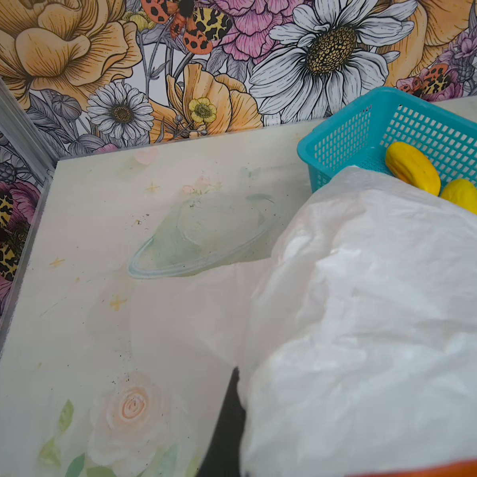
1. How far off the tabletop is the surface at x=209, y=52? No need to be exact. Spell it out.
six inches
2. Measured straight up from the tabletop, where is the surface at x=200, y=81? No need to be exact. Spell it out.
four inches
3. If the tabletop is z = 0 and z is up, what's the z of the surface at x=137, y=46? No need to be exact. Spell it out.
seven inches
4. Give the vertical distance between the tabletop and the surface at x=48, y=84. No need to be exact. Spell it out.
five inches
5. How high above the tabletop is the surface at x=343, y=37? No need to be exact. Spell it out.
six inches
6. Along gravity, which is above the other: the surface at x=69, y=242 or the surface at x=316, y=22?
the surface at x=316, y=22
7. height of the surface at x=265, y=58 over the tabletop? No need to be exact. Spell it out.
five inches
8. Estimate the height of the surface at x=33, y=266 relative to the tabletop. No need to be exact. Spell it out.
zero inches
